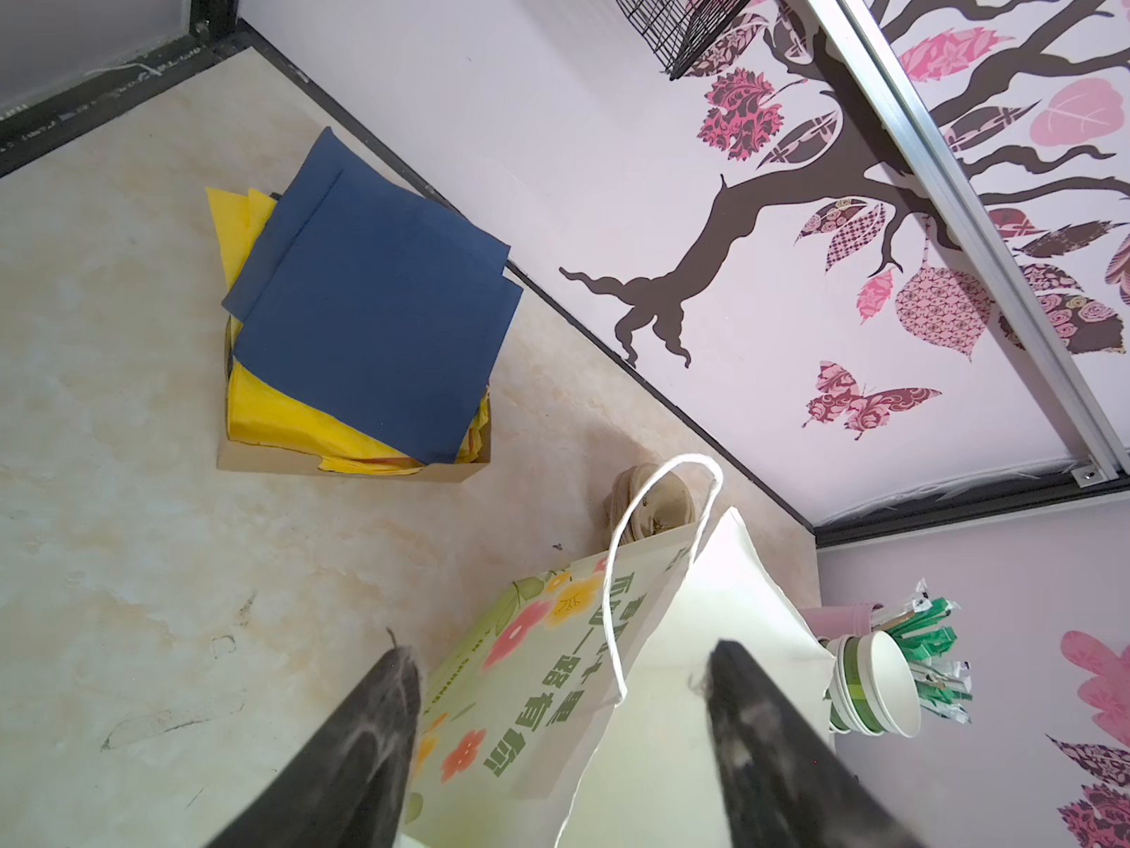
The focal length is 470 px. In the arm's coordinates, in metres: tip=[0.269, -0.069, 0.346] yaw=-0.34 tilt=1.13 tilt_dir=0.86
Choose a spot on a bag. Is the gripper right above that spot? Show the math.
Bag: pixel (564, 749)
Spot straight below the gripper: (256, 700)
Gap right in the image ~ 0.085 m
Gap up in the image ~ -0.020 m
Image right, in the arm's axes = (cos(yaw), sin(yaw)) = (cos(-0.34), sin(-0.34)) = (0.943, -0.333)
Image up, in the arm's axes = (-sin(yaw), cos(yaw)) = (0.333, 0.943)
Move = gap right * image right + gap up * image up = 0.085 * (0.943, -0.333) + (-0.020) * (0.333, 0.943) = (0.073, -0.047) m
Goal = tip + move = (0.269, -0.069) + (0.073, -0.047) = (0.342, -0.116) m
Distance to move = sqrt(0.073**2 + (-0.047)**2) = 0.087 m
Lined up (within 0.02 m)? 0.087 >= 0.02, so no
